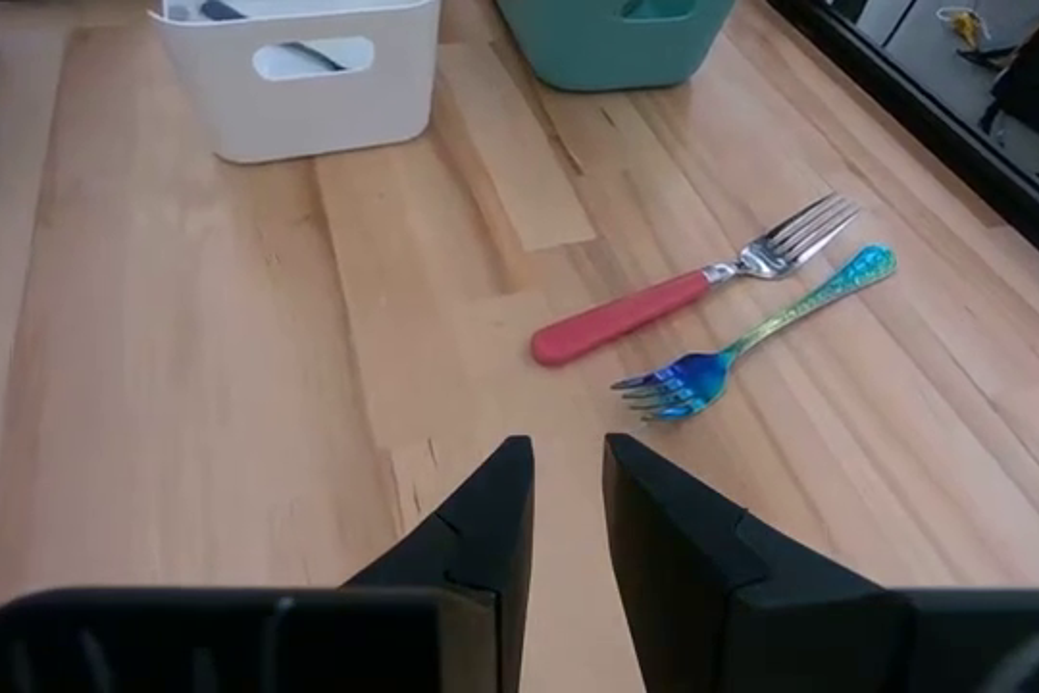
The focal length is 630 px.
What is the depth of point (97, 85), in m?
0.38
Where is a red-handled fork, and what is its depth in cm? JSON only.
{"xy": [785, 247], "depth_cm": 33.9}
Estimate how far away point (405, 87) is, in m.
0.34
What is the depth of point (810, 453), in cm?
26.7
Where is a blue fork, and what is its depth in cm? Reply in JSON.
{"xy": [670, 393], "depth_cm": 27.2}
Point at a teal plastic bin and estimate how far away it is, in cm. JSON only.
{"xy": [599, 45], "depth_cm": 37.8}
